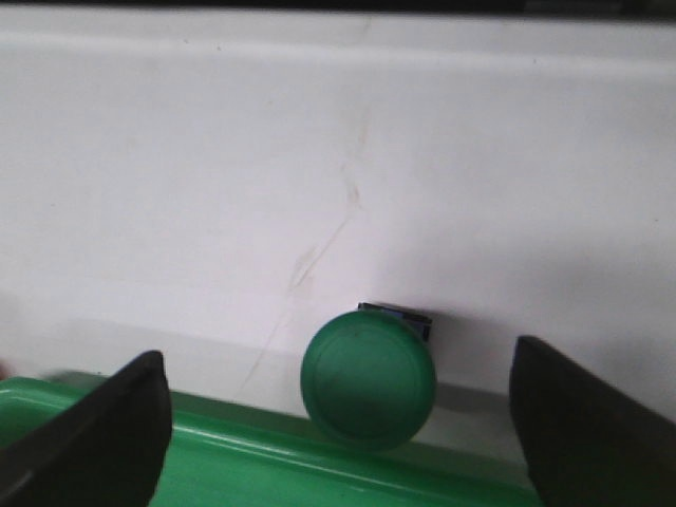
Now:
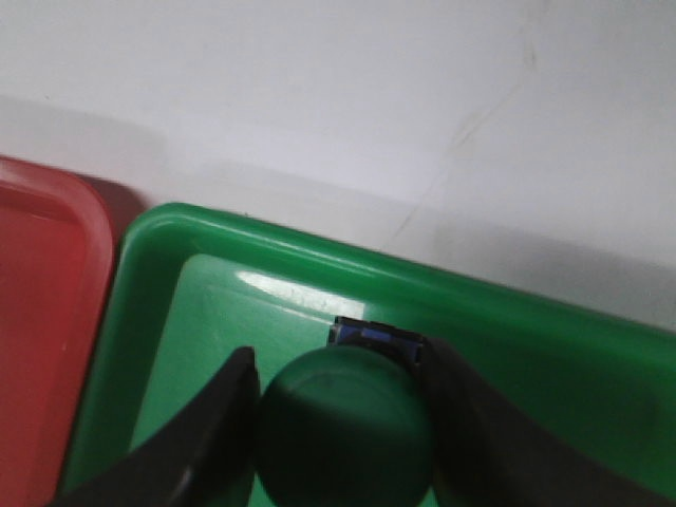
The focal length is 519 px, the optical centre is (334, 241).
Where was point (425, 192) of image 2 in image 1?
[270, 334]
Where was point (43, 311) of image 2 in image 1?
out of view
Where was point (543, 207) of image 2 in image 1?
hidden
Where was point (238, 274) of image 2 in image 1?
hidden
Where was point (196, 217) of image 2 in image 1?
[34, 393]
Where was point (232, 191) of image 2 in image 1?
[85, 351]
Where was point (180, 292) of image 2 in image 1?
hidden
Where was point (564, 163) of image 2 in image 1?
[396, 293]
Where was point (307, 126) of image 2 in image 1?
[154, 277]
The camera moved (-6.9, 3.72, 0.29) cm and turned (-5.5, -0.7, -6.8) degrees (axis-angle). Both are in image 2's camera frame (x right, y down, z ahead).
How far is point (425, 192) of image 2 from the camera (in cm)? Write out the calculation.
In image 1: (270, 334)
Lens distortion: small
With the camera's turn undone = (270, 334) rotated by (5.5, 0.7, 6.8) degrees = (270, 276)
Shift in x = 270 - 425 = -155 px
Pixels from centre = 270 - 334 = -64 px
Depth = (focal length * move right - pixels from centre * move ahead) / shift = (519 * (-6.9) - (-64) * 0.29) / (-155) = (-3581.1 - (-18.56)) / (-155) = -3562.54 / (-155) = 23.0 cm
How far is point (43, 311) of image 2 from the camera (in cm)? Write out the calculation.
In image 1: out of view, so can't triangulate
Depth by eye ≈ 26.0 cm
